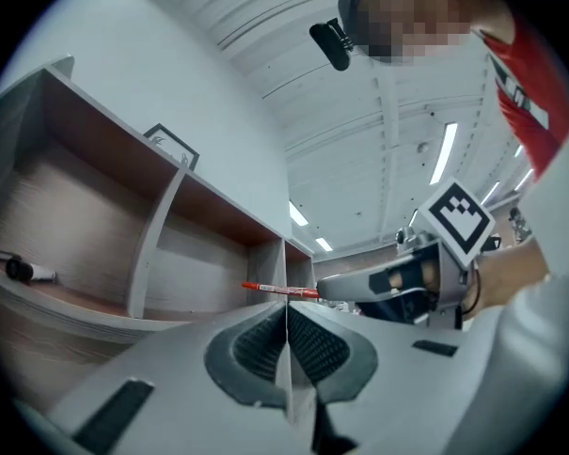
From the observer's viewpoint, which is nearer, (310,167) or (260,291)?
(260,291)

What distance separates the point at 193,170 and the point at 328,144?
1.925m

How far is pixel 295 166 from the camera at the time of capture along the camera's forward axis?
2.070m

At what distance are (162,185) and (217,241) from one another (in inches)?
8.02

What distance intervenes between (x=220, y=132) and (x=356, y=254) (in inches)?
204.91

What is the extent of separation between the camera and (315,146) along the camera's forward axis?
5.817 feet

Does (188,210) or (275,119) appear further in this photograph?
(275,119)

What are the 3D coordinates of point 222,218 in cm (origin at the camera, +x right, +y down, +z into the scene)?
(-14.3, -2.1, 31.0)

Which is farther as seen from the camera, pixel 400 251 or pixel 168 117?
pixel 168 117

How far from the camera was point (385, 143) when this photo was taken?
1599 millimetres

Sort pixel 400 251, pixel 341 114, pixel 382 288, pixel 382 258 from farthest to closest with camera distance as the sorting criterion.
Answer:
pixel 382 258 → pixel 341 114 → pixel 400 251 → pixel 382 288

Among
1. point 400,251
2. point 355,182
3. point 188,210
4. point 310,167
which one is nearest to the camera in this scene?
point 400,251

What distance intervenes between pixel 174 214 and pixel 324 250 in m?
4.813

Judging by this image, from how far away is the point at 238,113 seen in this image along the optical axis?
68.1 centimetres

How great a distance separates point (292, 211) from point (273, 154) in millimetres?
1402

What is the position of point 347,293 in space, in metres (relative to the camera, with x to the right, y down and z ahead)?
(0.061, 0.064, 0.123)

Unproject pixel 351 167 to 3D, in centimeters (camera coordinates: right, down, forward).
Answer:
(107.6, -96.7, 207.7)

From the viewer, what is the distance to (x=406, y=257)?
102 millimetres

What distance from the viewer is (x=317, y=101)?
49.42 inches

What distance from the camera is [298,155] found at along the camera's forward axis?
74.84 inches

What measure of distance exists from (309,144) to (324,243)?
9.503 feet

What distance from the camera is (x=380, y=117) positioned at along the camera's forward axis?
4.377ft

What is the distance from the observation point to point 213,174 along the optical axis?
419mm
